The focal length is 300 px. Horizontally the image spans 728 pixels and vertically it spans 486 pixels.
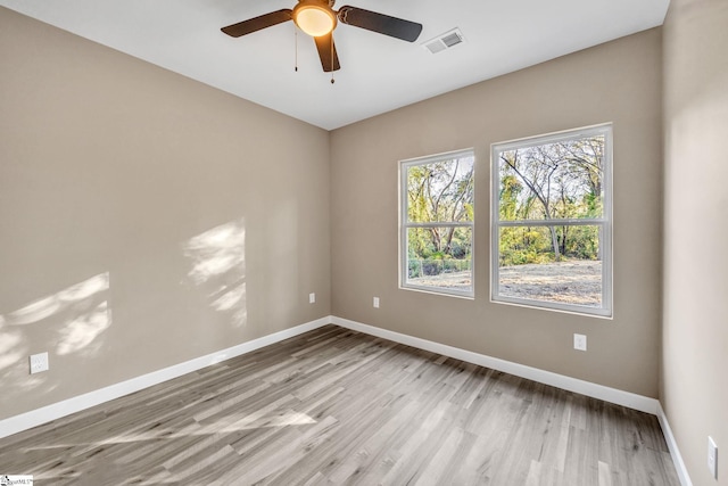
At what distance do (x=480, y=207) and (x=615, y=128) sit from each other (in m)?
1.14

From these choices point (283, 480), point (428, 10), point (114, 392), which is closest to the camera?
point (283, 480)

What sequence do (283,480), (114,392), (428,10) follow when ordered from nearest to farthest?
(283,480) < (428,10) < (114,392)

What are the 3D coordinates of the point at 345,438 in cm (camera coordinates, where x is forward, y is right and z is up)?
(192, -12, -126)

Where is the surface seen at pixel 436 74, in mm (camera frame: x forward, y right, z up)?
(2740, 666, 1552)

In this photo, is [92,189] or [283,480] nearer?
[283,480]

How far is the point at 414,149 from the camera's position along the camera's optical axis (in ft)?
11.1

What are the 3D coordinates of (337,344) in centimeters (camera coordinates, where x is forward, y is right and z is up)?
(350, -31, -119)

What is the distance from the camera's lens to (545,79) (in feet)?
8.29

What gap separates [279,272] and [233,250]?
642 mm

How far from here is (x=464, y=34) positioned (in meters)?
2.19

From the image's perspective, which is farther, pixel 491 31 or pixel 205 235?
pixel 205 235

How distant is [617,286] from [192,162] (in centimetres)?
374

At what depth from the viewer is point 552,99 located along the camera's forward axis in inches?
98.2

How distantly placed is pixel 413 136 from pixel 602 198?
1.88 m

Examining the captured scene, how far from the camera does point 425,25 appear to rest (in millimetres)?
2111

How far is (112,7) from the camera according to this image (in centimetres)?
192

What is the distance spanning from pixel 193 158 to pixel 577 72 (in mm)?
3398

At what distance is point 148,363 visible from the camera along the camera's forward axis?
255 cm

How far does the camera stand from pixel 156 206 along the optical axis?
258 cm

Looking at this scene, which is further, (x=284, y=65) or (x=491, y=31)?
(x=284, y=65)

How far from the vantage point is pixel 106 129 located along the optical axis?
2.31 metres

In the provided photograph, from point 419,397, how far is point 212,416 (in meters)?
1.56
